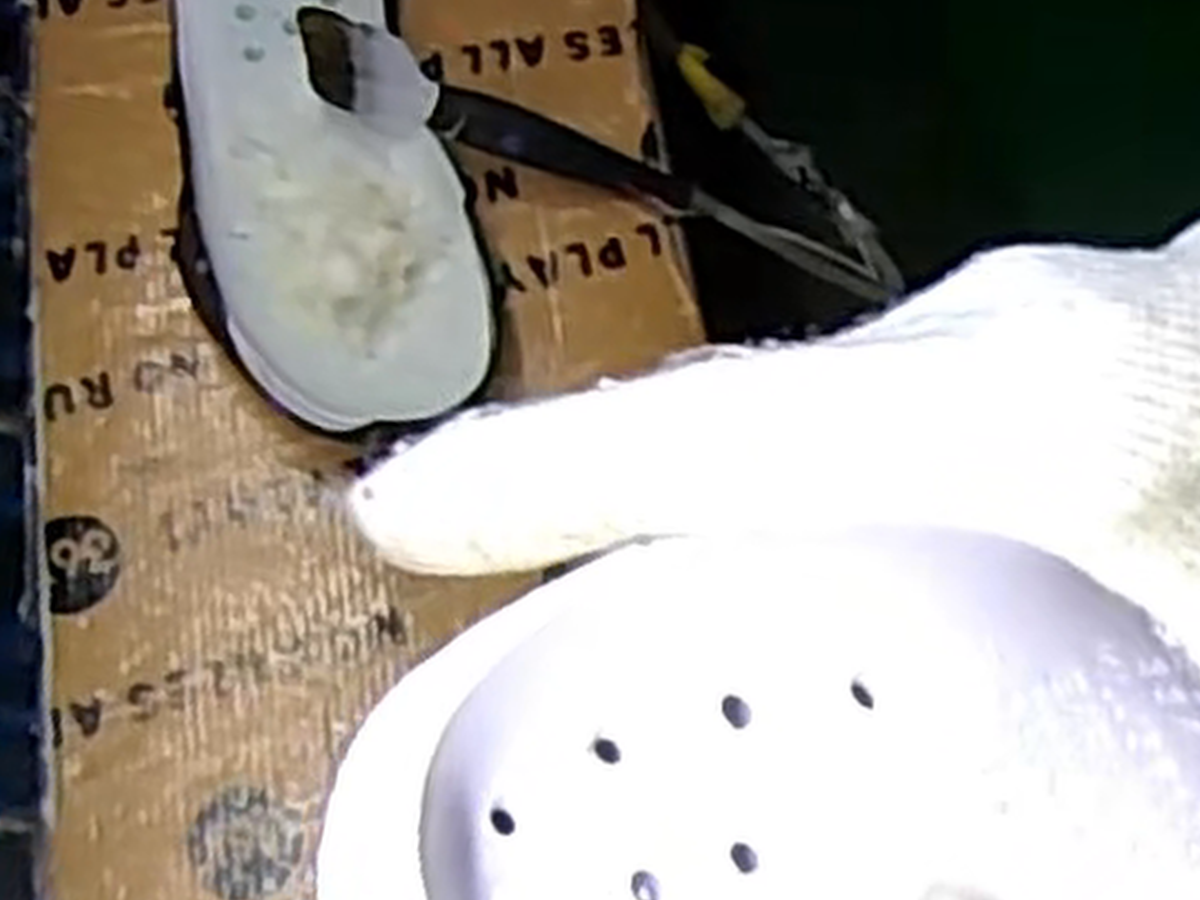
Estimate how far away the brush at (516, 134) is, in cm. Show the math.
Opposite edges: (303, 47), (694, 206)
Physical span across the view: about 15.1 cm
Span in the image = sqrt((694 - 303)^2 + (206 - 47)^2) = 422 px
Focal length: about 1730 px
Distance from the camera = focal length * physical span / span in the image = 1730 * 15.1 / 422 = 61.9 cm
